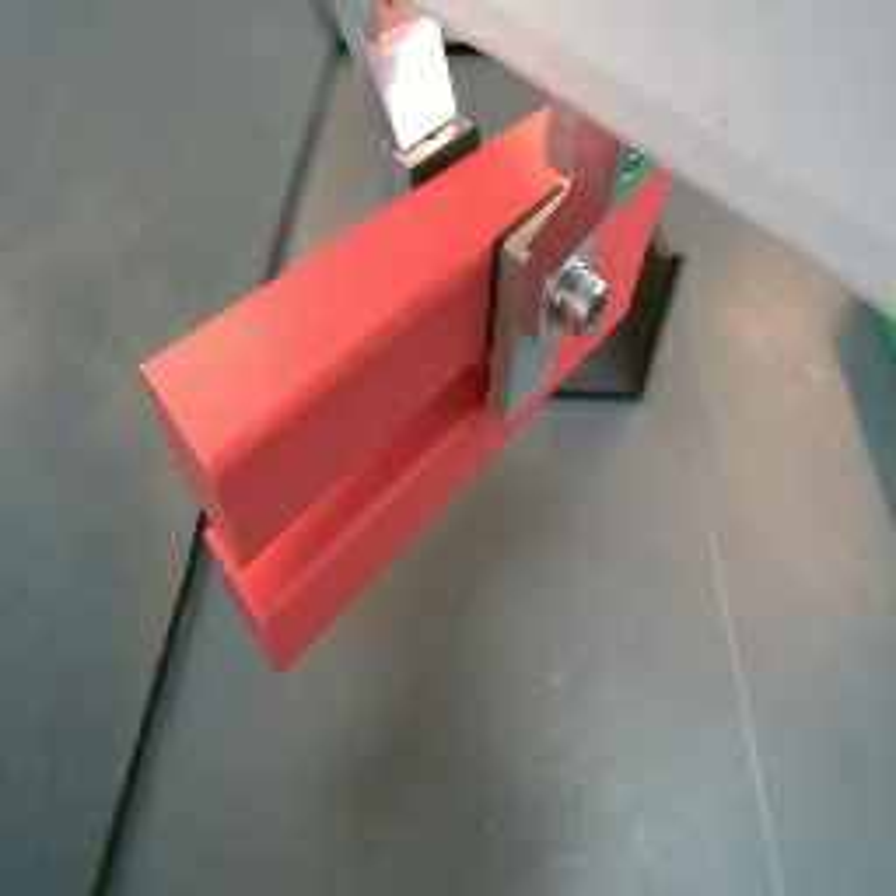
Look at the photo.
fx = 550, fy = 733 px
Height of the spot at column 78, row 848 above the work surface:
0.6 inches
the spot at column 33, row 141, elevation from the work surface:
3.7 inches
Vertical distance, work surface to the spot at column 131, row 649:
0.7 inches
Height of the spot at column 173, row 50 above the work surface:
2.9 inches
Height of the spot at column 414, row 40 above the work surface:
6.8 inches
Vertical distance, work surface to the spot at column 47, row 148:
3.5 inches
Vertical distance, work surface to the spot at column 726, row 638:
0.0 inches
